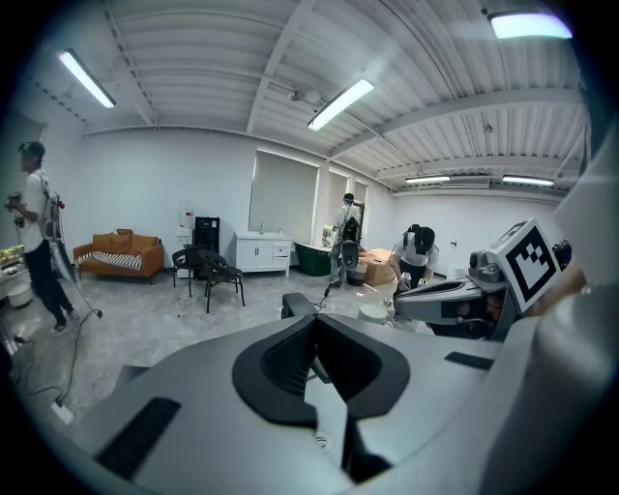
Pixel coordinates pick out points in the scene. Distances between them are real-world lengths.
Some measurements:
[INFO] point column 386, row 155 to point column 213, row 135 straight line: 12 ft
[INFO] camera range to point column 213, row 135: 7 ft
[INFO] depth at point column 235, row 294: 6 ft
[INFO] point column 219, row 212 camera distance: 8 ft
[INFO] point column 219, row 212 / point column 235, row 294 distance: 5 ft
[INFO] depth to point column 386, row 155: 9 ft
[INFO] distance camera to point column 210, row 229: 7 ft
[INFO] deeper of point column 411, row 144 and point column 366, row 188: point column 366, row 188
